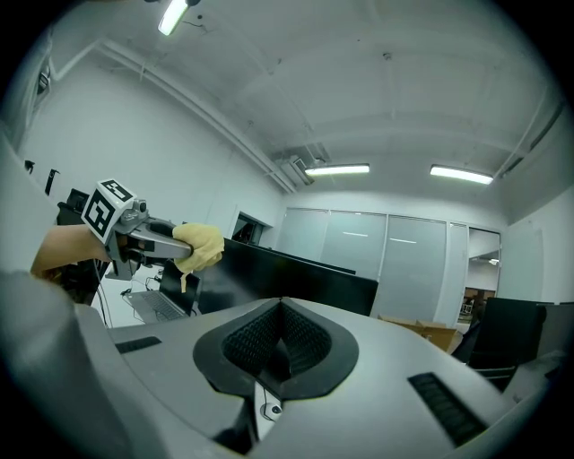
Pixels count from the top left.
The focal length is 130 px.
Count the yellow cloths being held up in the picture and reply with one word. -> One
Has the point seen at (296, 279) got more than 10 cm of space between it and the camera? -> Yes.
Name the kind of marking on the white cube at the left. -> Black-and-white square fiducial markers
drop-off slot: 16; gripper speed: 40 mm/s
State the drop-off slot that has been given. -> The drop-off slot is 16.
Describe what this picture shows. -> A wide-angle view of an office shows a dark gripper over a pale desk, with another gripper at the left holding a yellow cloth in front of a long dark panel.
How far from the camera would you say the cloth seen at (201, 246) is (cm)? -> About 21 cm from the camera.
